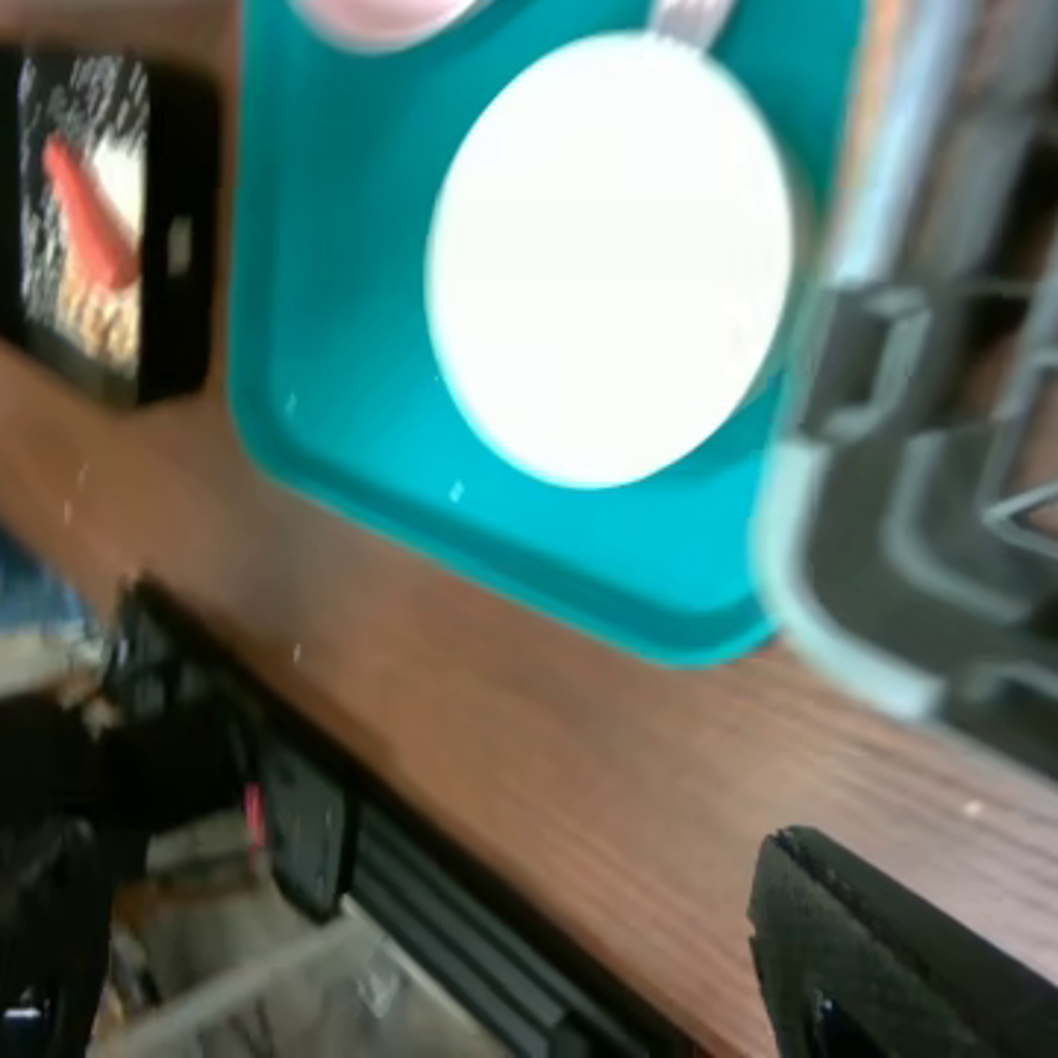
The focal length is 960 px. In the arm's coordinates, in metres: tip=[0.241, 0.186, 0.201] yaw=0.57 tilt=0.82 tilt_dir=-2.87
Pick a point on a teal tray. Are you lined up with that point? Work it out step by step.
Teal tray: pixel (624, 559)
Spot straight below the gripper: (900, 615)
Offset right in the picture ≈ -0.120 m
Offset up in the picture ≈ -0.026 m, after correcting for the viewing angle (in raw pixels, the point is above the landing spot)
Picture right, in the arm's axes = (cos(yaw), sin(yaw)) = (cos(0.57), sin(0.57)) = (0.842, 0.540)
Picture up, in the arm's axes = (-sin(yaw), cos(yaw)) = (-0.540, 0.842)
Move = offset right × picture right + offset up × picture up = -0.120 × (0.842, 0.540) + (-0.026) × (-0.540, 0.842) = (-0.087, -0.087) m
New position = tip + move = (0.241, 0.186) + (-0.087, -0.087) = (0.154, 0.099) m
Distance to move = √((-0.087)² + (-0.087)²) = 0.123 m
Lined up (within 0.02 m)? 0.123 ≥ 0.02, so no
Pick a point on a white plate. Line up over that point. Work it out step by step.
White plate: pixel (609, 254)
Spot straight below the gripper: (900, 615)
Offset right in the picture ≈ -0.098 m
Offset up in the picture ≈ 0.072 m
Picture right, in the arm's axes = (cos(yaw), sin(yaw)) = (cos(0.57), sin(0.57)) = (0.842, 0.540)
Picture up, in the arm's axes = (-sin(yaw), cos(yaw)) = (-0.540, 0.842)
Move = offset right × picture right + offset up × picture up = -0.098 × (0.842, 0.540) + 0.072 × (-0.540, 0.842) = (-0.121, 0.008) m
New position = tip + move = (0.241, 0.186) + (-0.121, 0.008) = (0.120, 0.194) m
Distance to move = √((-0.121)² + 0.008²) = 0.121 m
Lined up before the move (within 0.02 m)? 0.121 ≥ 0.02, so no
